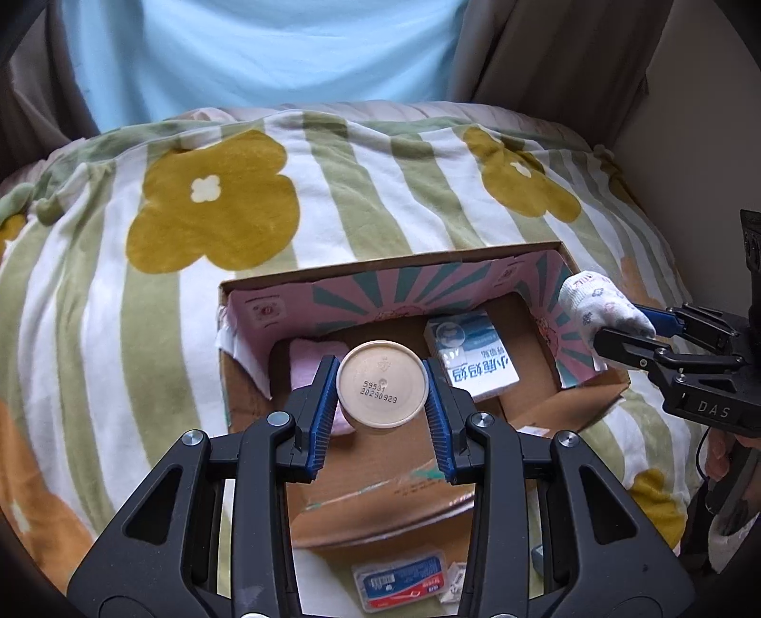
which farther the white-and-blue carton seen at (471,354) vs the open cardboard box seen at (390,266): white-and-blue carton
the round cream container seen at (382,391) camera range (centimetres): 10.1
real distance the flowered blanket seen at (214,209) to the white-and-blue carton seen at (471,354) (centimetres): 34.3
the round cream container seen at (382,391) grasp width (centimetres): 3.4
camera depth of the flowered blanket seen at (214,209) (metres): 0.321
